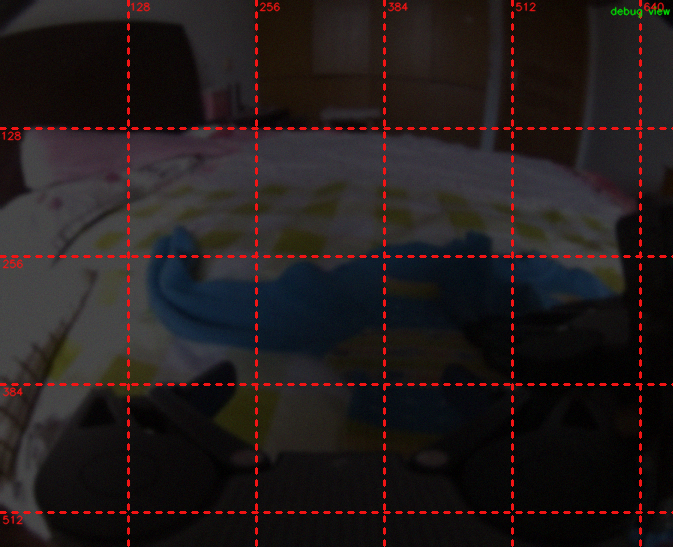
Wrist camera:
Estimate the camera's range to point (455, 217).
Somewhere near 44.2 cm.
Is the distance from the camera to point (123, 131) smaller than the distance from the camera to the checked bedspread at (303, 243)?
No.
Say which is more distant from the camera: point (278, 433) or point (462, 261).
point (462, 261)
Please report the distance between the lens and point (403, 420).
Depth: 19.5 cm.
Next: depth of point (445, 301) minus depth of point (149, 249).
Just about -9.4 cm.
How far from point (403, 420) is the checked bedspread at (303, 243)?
The distance is about 24.0 cm.
